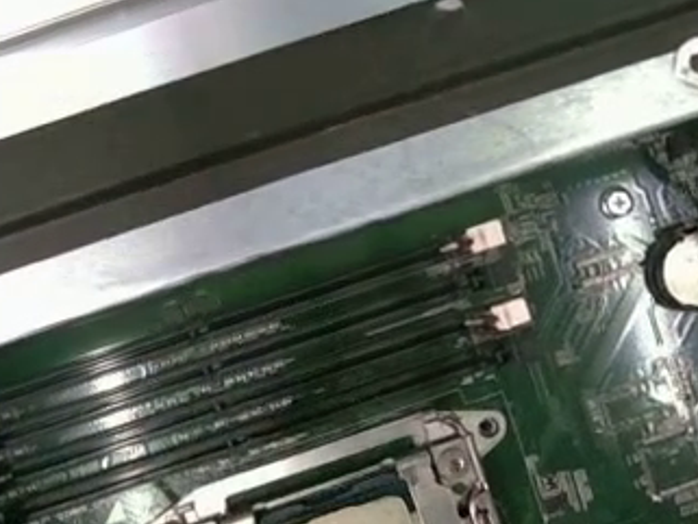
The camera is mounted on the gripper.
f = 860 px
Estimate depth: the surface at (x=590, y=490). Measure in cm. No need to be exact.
Estimated at 24 centimetres.
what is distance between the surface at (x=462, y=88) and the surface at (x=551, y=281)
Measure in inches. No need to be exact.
Just about 6 inches.
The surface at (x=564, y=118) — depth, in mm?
About 86 millimetres from the camera.
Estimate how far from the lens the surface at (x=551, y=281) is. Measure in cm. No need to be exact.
About 24 centimetres from the camera.
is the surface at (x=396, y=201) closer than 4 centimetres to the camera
Nope
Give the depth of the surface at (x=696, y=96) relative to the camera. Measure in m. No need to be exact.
Looks like 0.09 metres.
